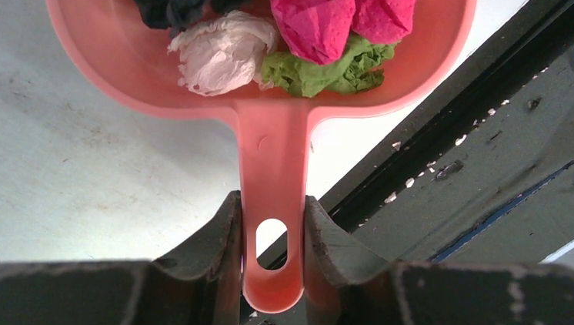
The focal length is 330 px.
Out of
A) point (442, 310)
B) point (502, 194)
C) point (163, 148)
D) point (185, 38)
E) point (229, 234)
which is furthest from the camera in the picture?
point (502, 194)

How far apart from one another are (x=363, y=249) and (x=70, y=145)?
0.139m

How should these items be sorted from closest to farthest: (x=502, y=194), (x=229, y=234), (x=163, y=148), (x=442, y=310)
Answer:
1. (x=442, y=310)
2. (x=229, y=234)
3. (x=163, y=148)
4. (x=502, y=194)

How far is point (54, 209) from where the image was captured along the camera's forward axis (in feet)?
0.538

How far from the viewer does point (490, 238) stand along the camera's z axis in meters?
0.202

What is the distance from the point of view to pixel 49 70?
134 millimetres

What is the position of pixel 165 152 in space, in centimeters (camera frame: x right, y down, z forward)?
(-5.8, -0.5, 15.7)

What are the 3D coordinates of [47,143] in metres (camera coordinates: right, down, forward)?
(-0.110, -0.009, 0.148)

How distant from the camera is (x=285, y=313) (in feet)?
0.715

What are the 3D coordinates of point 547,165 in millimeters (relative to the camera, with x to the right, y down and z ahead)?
(144, 2, 184)

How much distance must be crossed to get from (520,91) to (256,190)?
13.9 centimetres

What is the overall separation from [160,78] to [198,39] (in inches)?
0.86

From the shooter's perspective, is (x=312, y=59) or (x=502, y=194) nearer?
(x=312, y=59)

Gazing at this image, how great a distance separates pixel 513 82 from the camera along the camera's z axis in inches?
6.39

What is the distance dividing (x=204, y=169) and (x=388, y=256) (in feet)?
0.404

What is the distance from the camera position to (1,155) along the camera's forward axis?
5.84 inches

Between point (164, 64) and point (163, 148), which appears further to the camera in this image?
point (163, 148)

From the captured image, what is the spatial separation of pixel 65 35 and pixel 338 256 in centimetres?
10.3

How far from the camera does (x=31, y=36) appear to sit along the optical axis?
12.8 cm

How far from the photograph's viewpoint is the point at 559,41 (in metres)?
0.155

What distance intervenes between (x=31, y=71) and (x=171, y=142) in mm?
62

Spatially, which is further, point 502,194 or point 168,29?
point 502,194

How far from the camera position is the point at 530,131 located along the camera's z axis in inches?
6.82
